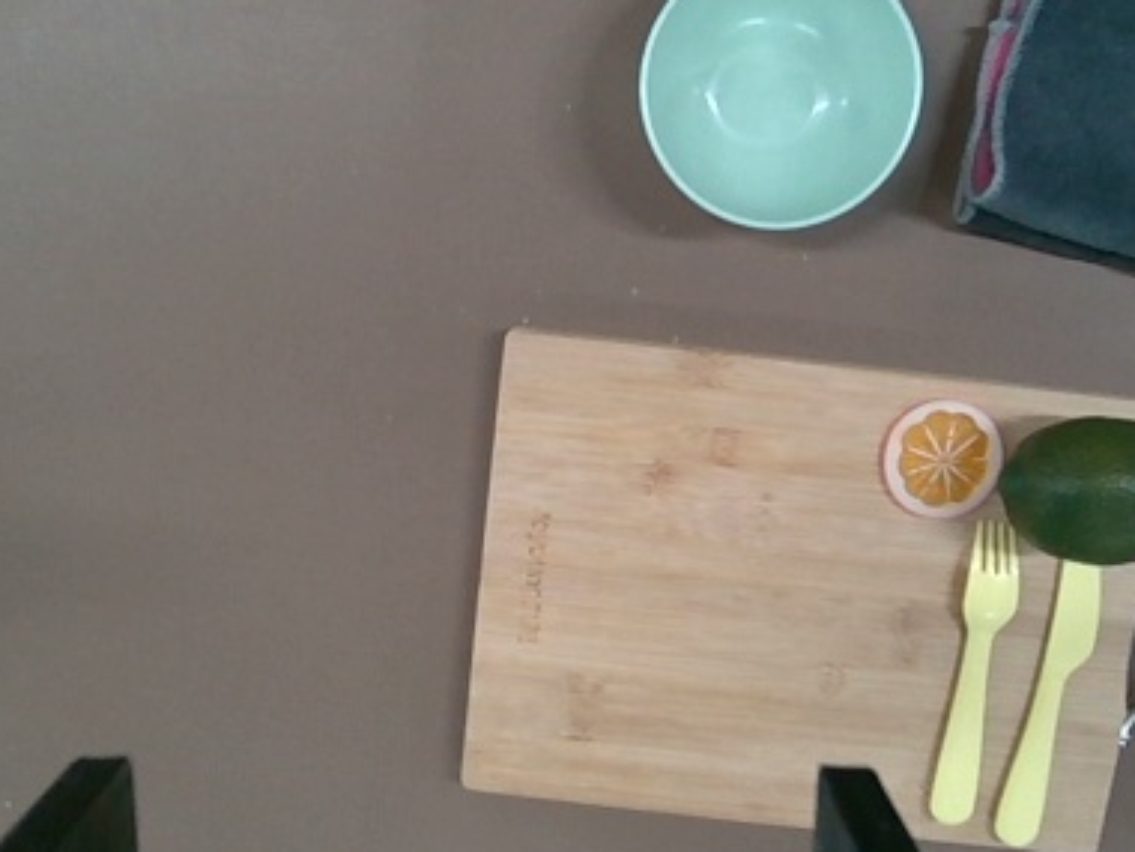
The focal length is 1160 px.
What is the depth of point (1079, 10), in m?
0.52
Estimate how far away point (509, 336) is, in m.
0.55
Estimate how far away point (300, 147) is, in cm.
55.4
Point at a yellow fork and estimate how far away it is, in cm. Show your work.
Pixel: (990, 605)
Edges: (951, 824), (1004, 523)
Span in the image = sqrt((1004 - 951)**2 + (824 - 523)**2) = 306 px
True span ~ 15.8 cm
Distance = focal length * true span / span in the image = 1160 * 15.8 / 306 = 59.9 cm
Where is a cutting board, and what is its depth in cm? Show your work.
Pixel: (718, 620)
Edges: (794, 824), (846, 366)
Span in the image = sqrt((846 - 794)**2 + (824 - 366)**2) = 461 px
True span ~ 23.7 cm
Distance = focal length * true span / span in the image = 1160 * 23.7 / 461 = 59.6 cm
